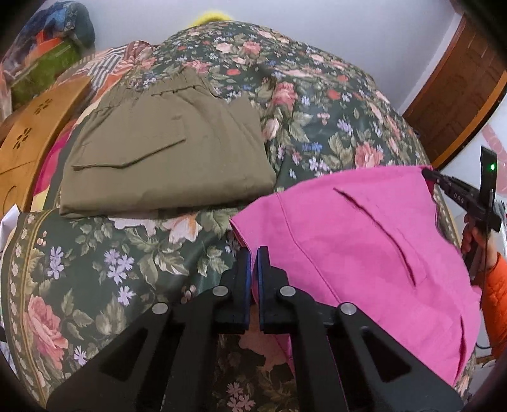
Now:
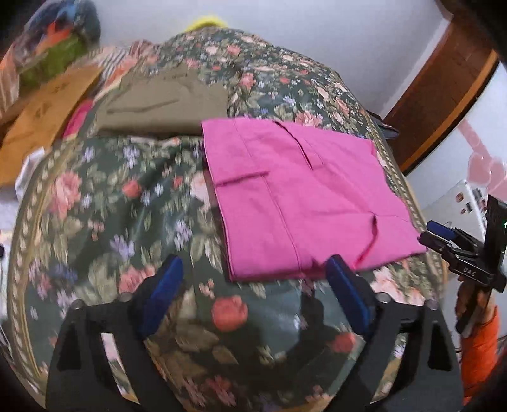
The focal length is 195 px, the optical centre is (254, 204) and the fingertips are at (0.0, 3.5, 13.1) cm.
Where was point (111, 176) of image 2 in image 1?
[100, 319]
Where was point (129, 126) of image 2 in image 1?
[109, 202]
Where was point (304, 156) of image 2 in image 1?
[407, 269]
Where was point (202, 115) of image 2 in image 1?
[229, 166]
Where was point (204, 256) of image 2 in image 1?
out of view
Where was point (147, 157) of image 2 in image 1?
[148, 270]
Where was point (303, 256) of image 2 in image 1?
out of view
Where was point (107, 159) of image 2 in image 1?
[84, 281]
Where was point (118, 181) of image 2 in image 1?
[113, 329]
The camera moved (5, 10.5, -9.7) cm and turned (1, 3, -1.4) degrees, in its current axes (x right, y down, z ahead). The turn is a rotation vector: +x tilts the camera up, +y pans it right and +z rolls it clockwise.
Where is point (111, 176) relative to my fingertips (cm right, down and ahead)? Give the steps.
Same point in image 1: (100, 319)
Lens distortion: too large to triangulate
Depth by eye ≈ 17.1 cm
Right of the camera ≈ -15.8 cm
Down from the camera ≈ -3.1 cm
Offset = (right, down, depth) − fingertips = (-15.8, -3.1, 17.1) − (0.0, 3.5, 13.1) = (-15.8, -6.6, 4.0) cm
Would the fingertips close on that exact spot? no
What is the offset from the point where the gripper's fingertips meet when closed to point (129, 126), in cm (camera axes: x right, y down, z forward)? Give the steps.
Same point in image 1: (109, 202)
Lens distortion: too large to triangulate
Depth by eye ≈ 21.3 cm
Right of the camera ≈ -17.2 cm
Down from the camera ≈ -10.8 cm
Offset = (right, down, depth) − fingertips = (-17.2, -10.8, 21.3) − (0.0, 3.5, 13.1) = (-17.2, -14.3, 8.2) cm
Would the fingertips close on that exact spot? no
